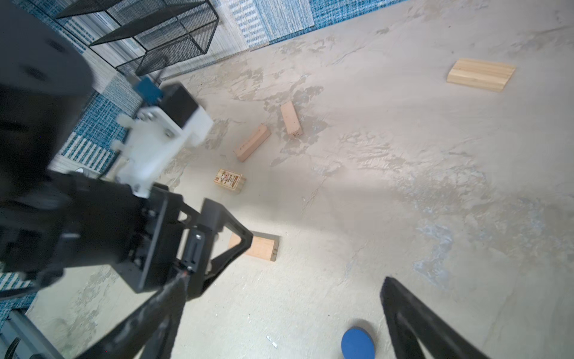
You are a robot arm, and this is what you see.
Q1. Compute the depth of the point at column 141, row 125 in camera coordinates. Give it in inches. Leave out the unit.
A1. 6.7

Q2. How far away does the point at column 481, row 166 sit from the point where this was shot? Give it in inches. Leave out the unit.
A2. 8.9

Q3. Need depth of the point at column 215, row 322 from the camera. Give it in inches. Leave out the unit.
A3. 10.7

